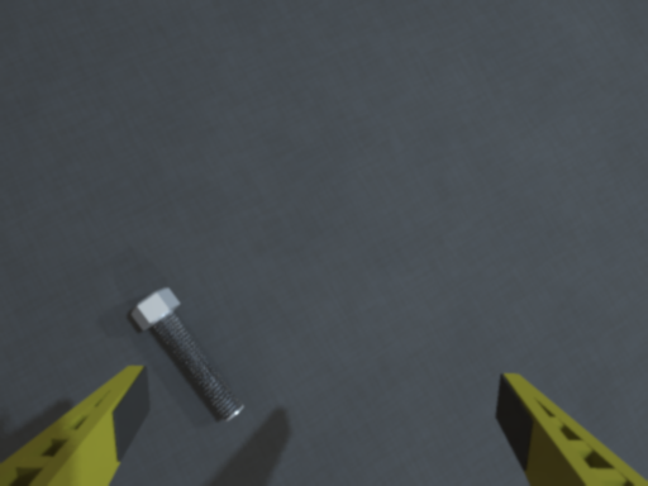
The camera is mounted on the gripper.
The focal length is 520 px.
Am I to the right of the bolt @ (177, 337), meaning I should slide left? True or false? true
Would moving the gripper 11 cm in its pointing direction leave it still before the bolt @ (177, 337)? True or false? false
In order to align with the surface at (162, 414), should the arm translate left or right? left
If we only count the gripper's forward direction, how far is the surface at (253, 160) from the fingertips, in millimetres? 132
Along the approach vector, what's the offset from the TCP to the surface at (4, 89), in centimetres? 12
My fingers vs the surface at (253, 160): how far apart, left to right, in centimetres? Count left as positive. 3
